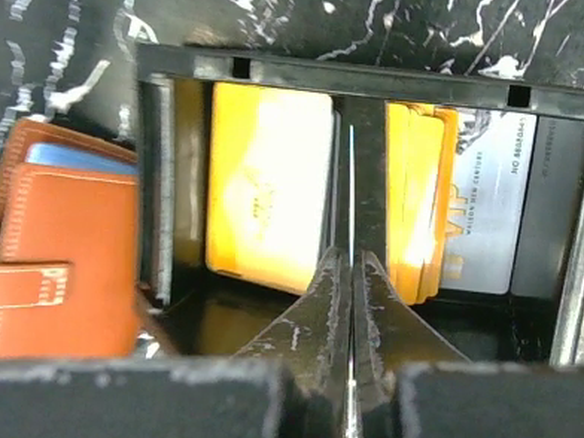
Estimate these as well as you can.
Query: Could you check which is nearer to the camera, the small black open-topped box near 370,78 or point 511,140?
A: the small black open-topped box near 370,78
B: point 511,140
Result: A: the small black open-topped box near 370,78
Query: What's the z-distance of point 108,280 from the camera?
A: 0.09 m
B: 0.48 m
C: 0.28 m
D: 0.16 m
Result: C: 0.28 m
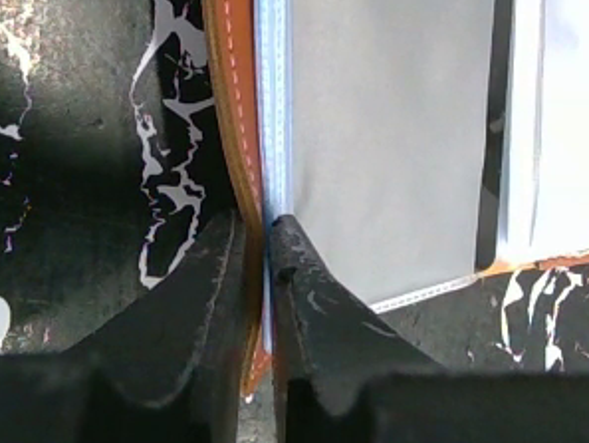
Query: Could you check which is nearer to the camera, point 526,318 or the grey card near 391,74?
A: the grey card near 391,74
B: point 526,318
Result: A: the grey card near 391,74
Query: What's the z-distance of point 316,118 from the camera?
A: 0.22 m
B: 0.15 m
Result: B: 0.15 m
